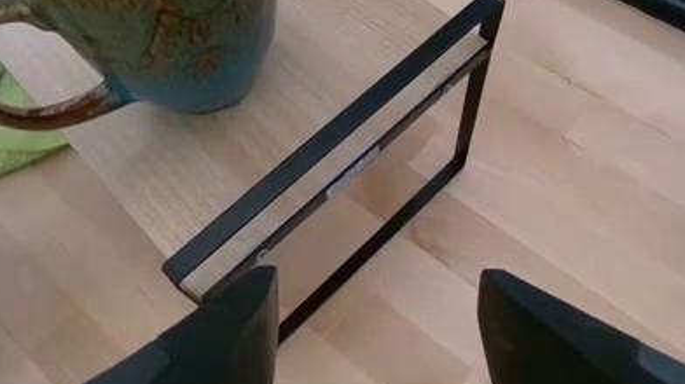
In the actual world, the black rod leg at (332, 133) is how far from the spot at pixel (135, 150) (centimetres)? 10.8 centimetres
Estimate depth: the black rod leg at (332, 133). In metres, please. 0.253 metres
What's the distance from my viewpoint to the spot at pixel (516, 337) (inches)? 3.5 inches
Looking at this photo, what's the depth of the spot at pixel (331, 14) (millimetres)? 316 millimetres
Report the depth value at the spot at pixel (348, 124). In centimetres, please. 25.6 centimetres
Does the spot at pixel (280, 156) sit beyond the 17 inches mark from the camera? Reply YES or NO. NO
